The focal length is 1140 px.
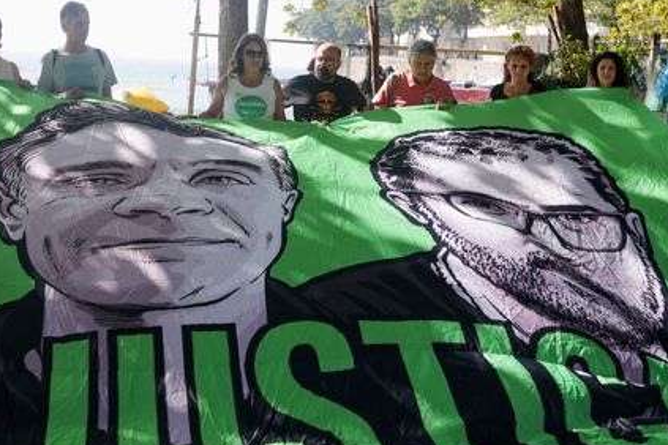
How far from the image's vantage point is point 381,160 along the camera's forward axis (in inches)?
212

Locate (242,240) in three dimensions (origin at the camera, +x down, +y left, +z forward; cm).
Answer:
(8, 39, 486)

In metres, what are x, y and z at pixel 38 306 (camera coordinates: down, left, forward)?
(0.33, 1.15, 4.49)

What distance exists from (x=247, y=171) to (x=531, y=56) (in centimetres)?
231

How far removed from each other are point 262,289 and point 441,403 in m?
0.90

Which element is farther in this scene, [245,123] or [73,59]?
[73,59]

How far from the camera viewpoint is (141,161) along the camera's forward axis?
200 inches

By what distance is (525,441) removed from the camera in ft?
13.8

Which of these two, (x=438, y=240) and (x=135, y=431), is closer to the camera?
(x=135, y=431)

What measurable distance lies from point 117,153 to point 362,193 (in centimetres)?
110

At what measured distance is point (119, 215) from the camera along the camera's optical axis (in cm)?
484

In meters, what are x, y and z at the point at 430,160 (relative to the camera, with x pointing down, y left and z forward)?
(-0.30, -0.46, 5.40)

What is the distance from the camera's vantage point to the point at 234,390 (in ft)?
14.1

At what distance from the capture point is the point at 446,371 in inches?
176

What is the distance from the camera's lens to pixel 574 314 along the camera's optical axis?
15.9 ft

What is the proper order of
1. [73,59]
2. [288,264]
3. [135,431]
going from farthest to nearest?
[73,59] > [288,264] > [135,431]

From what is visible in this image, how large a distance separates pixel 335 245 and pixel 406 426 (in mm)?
993

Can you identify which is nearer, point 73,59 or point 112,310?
point 112,310

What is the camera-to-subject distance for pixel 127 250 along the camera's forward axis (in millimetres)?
4728

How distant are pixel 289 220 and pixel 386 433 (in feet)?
3.93

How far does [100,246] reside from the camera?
4.72m

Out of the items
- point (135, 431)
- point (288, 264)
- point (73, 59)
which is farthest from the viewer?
point (73, 59)

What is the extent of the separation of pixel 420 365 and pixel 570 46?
610 inches
